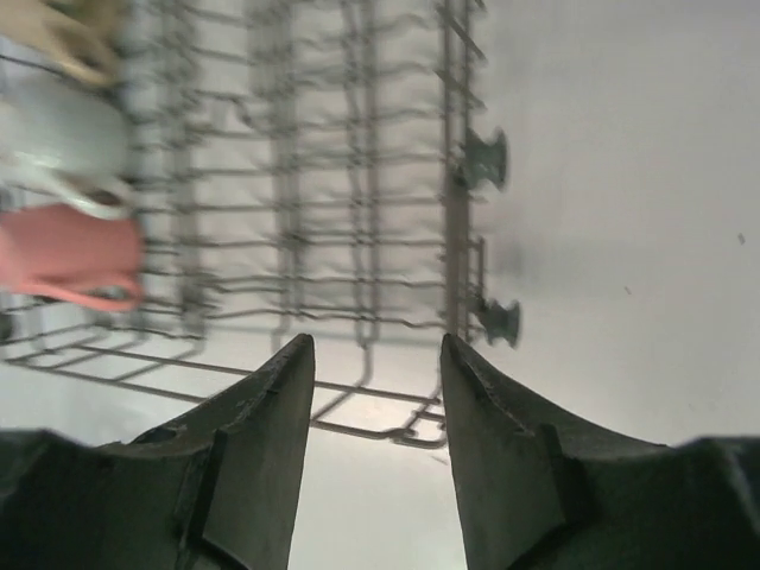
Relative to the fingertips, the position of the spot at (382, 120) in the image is higher.
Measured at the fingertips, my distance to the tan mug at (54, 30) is 39 centimetres.
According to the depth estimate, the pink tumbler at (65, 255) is 41 centimetres from the camera.
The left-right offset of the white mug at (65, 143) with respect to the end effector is 26 centimetres left.
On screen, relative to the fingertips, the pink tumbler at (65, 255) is higher.
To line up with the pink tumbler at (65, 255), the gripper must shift left.
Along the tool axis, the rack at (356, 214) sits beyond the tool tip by 18 centimetres.
